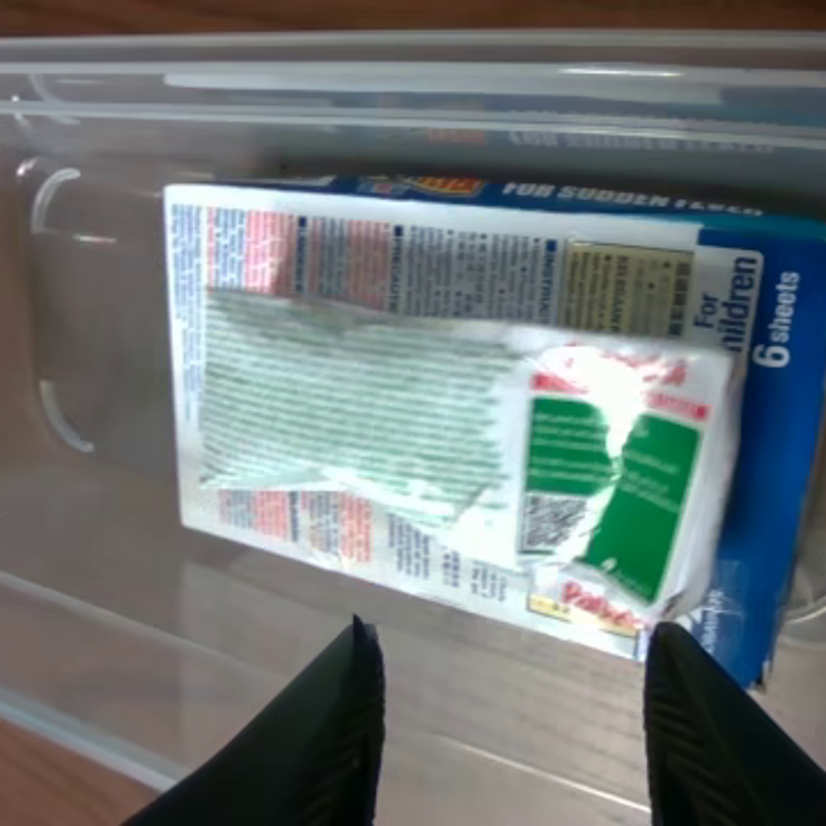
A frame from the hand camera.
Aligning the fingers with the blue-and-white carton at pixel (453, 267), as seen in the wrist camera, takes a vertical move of 3.0 cm up.
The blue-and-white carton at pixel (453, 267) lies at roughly 16.9 cm from the camera.
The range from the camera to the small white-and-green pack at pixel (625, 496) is 13.7 cm.
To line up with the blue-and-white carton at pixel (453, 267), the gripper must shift left.
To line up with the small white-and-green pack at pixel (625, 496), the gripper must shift right.
